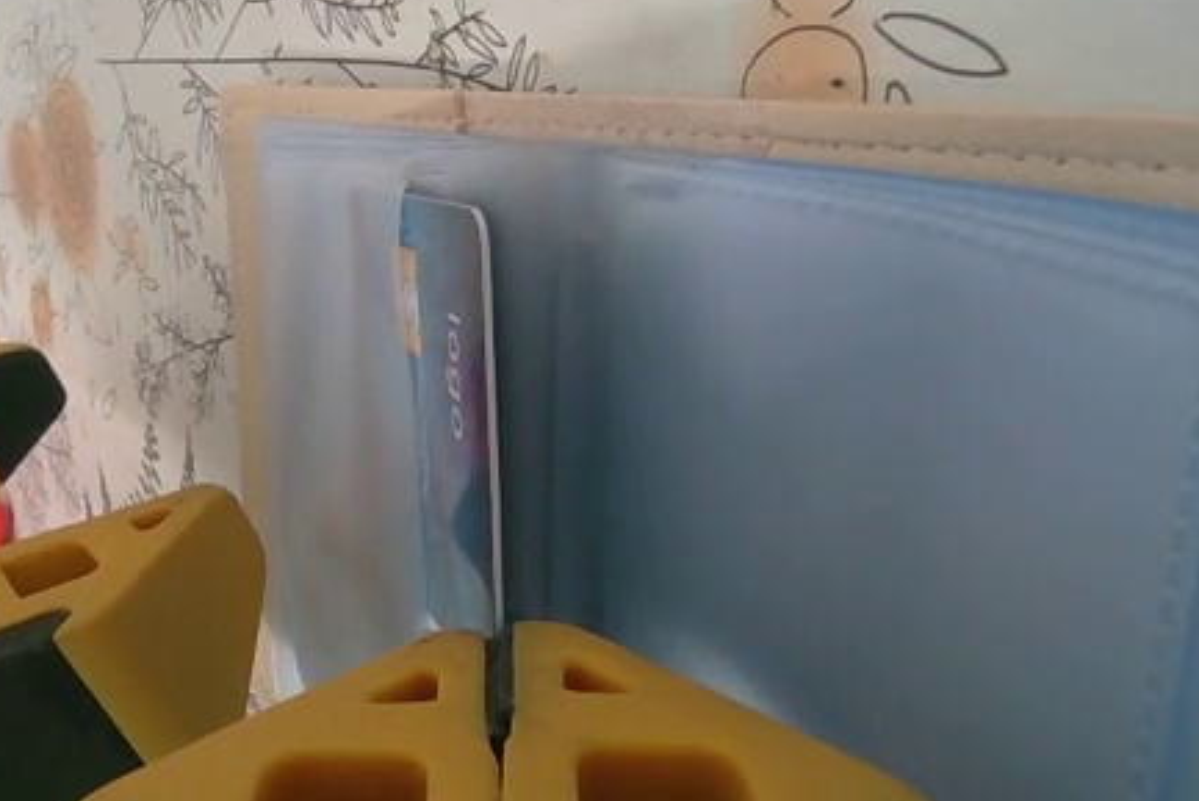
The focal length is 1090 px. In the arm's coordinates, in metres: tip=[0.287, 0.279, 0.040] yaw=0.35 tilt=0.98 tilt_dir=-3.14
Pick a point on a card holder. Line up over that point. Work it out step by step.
Card holder: pixel (937, 458)
Spot straight below the gripper: (704, 610)
Offset right in the picture ≈ 0.025 m
Offset up in the picture ≈ 0.022 m
Picture right, in the arm's axes = (cos(yaw), sin(yaw)) = (cos(0.35), sin(0.35)) = (0.939, 0.343)
Picture up, in the arm's axes = (-sin(yaw), cos(yaw)) = (-0.343, 0.939)
Move = offset right * picture right + offset up * picture up = 0.025 * (0.939, 0.343) + 0.022 * (-0.343, 0.939) = (0.016, 0.029) m
Goal = tip + move = (0.287, 0.279) + (0.016, 0.029) = (0.303, 0.308) m
Distance to move = sqrt(0.016^2 + 0.029^2) = 0.033 m
Already lined up (within 0.02 m)? 0.033 >= 0.02, so no
